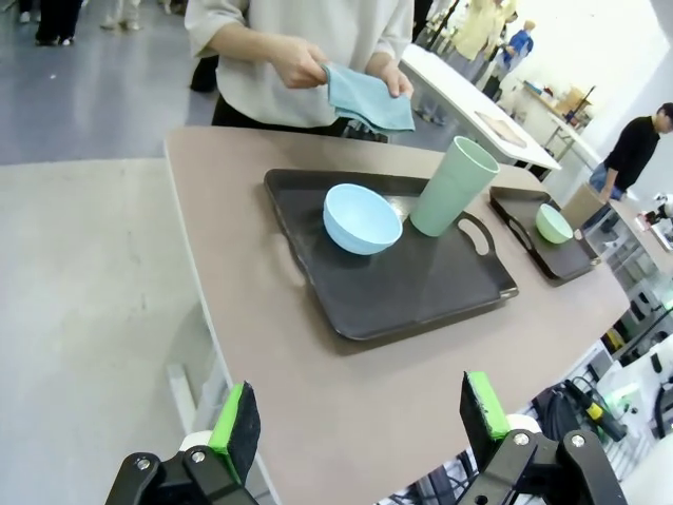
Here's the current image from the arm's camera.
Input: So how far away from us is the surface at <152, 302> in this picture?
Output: 47.1 in
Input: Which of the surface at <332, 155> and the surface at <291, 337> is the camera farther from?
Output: the surface at <332, 155>
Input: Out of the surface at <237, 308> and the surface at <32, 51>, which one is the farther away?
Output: the surface at <32, 51>
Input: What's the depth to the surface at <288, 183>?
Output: 23.0 in
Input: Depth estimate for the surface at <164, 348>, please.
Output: 43.8 in
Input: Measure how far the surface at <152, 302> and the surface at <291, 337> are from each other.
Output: 38.3 in
